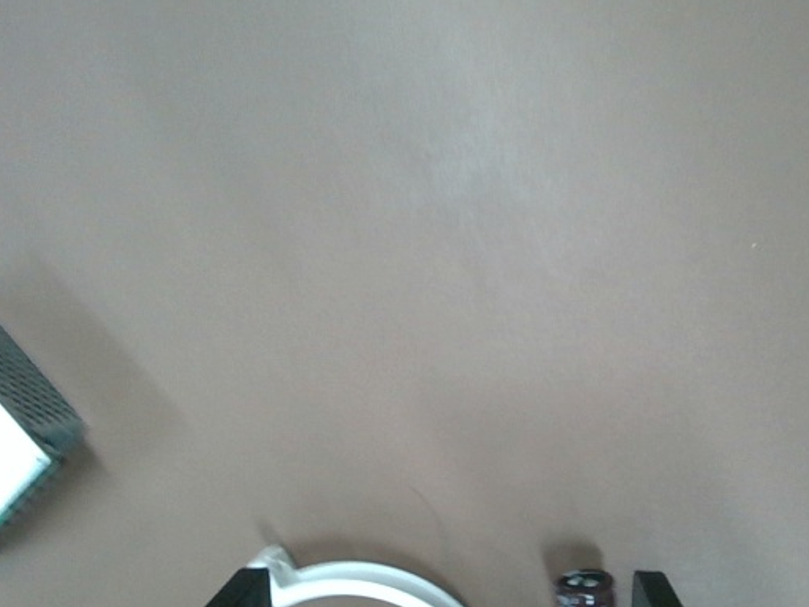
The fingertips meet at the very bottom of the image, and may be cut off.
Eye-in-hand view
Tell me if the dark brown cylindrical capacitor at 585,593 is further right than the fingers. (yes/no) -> Yes
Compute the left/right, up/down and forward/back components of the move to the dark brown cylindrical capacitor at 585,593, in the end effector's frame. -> 5.6 centimeters right, 5.6 centimeters down, 12.7 centimeters forward
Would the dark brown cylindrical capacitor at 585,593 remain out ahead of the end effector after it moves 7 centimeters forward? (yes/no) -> Yes
